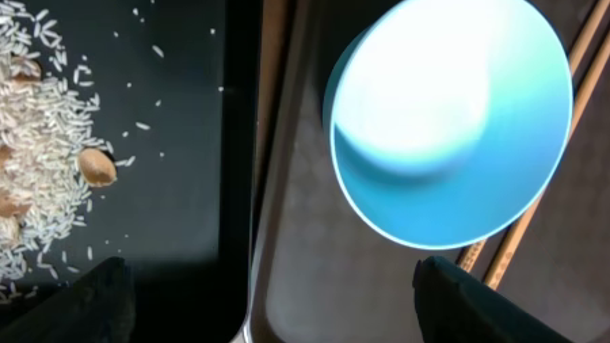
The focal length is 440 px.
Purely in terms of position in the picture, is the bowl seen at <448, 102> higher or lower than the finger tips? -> Higher
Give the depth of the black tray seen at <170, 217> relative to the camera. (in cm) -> 22.2 cm
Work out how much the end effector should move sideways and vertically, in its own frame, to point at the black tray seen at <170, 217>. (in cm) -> Left 5.1 cm and down 6.8 cm
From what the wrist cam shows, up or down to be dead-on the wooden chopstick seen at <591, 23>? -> Up
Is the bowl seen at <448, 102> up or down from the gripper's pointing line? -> Down
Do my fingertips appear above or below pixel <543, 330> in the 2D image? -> Above
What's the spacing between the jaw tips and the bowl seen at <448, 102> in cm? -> 17.9 cm
